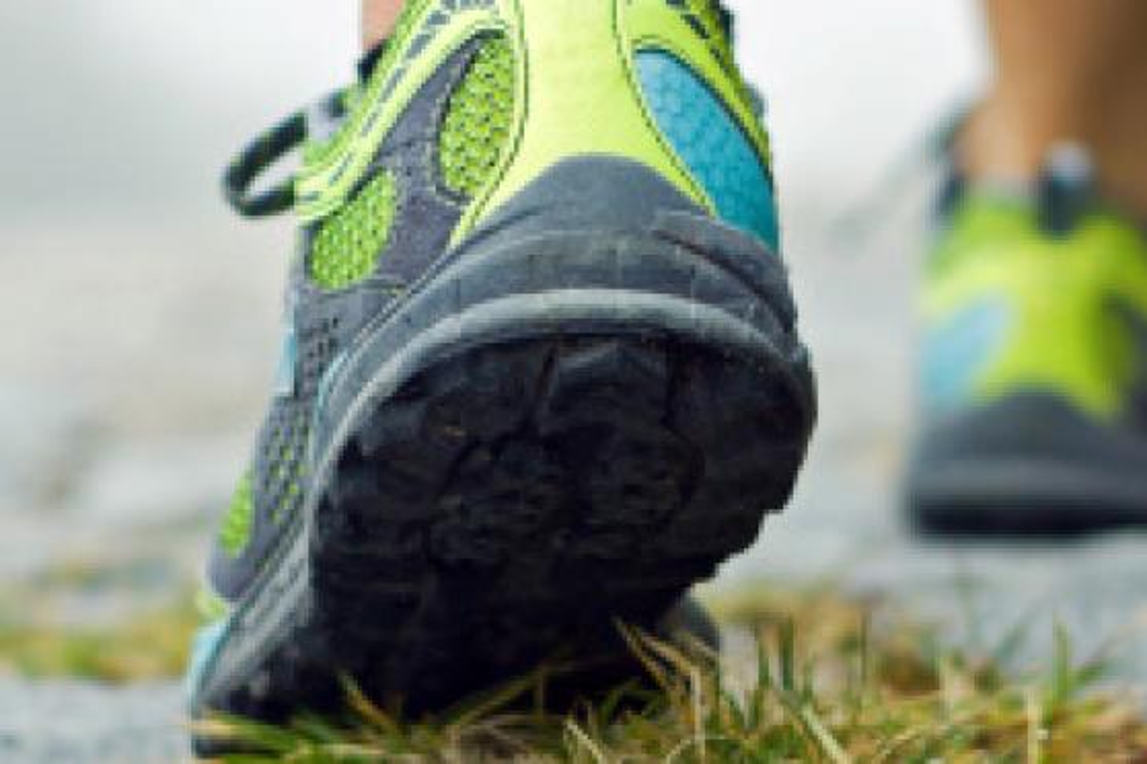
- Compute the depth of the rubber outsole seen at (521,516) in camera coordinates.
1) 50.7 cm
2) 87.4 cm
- 1
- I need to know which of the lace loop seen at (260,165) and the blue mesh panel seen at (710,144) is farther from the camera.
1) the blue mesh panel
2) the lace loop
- 2
